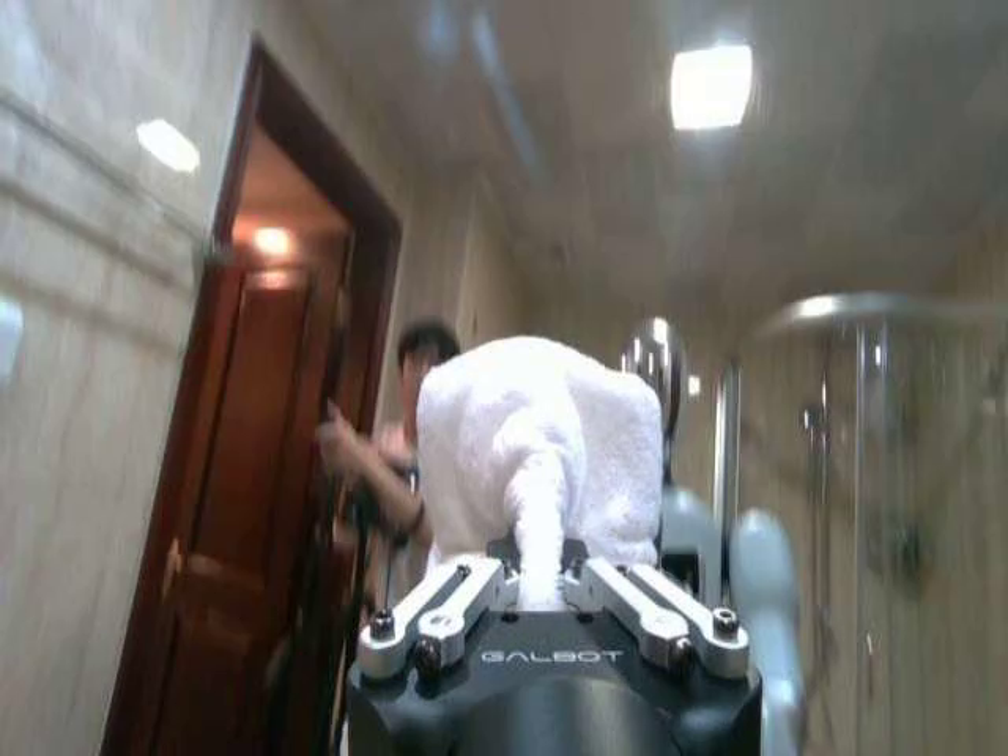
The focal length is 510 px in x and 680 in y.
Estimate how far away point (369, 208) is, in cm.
187.7
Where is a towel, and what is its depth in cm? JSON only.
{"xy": [539, 451], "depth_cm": 18.5}
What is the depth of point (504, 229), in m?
2.36
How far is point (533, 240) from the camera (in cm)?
240.1
